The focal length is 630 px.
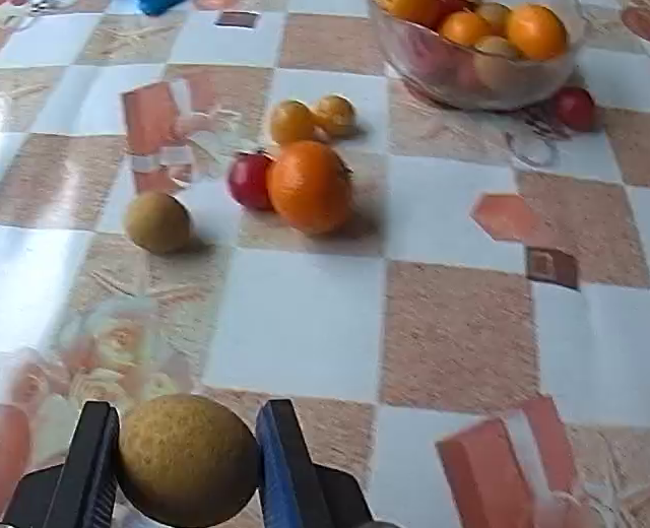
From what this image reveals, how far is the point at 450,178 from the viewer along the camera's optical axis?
0.29 metres

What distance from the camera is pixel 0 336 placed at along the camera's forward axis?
22.5cm

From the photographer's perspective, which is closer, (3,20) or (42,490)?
(42,490)

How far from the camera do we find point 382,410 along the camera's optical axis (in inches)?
8.50

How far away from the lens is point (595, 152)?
30.8 cm

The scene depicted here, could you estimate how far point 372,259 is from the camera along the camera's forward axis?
25.8 cm

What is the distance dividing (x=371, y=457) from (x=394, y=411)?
1.9 centimetres

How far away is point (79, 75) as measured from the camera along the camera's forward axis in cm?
33.5

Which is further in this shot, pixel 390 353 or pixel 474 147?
pixel 474 147

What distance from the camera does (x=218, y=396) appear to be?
0.708 ft

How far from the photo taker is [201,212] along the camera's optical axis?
270 millimetres

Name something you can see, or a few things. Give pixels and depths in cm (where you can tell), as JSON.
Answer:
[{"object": "glass bowl", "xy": [477, 35]}, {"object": "yellowish fruit", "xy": [154, 223], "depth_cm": 24.0}, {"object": "red fruit", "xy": [573, 106], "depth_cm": 30.7}, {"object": "yellow-brown round fruit", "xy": [188, 462], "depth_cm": 9.9}]

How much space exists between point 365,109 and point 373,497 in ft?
0.65

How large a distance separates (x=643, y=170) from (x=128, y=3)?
13.42 inches

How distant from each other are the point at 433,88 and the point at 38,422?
0.24 meters

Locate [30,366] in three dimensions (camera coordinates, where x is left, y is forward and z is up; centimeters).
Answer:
(11.1, 21.7, -4.0)

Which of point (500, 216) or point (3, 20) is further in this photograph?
point (3, 20)

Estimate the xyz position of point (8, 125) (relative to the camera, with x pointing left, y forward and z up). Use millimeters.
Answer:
(171, 306, 78)
